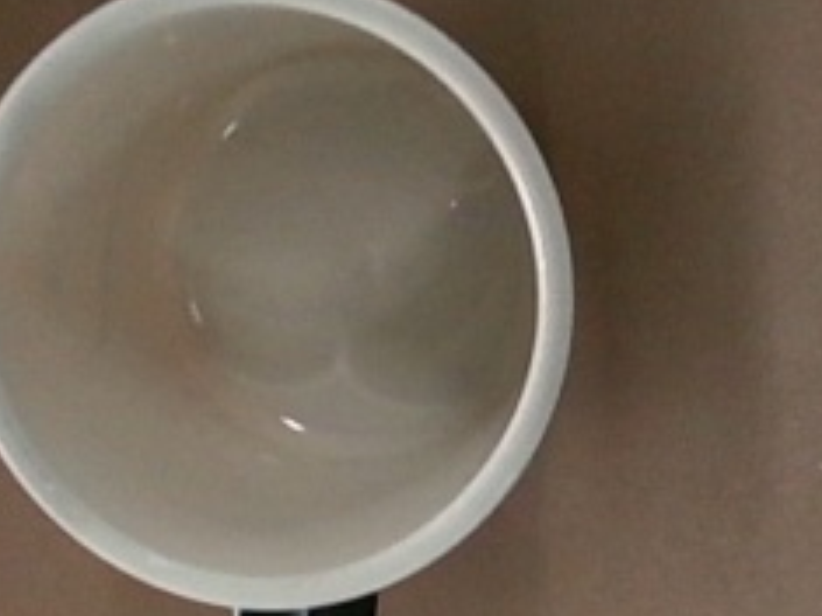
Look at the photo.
For my lab report, what is the width of the cup?

3.8in or so.

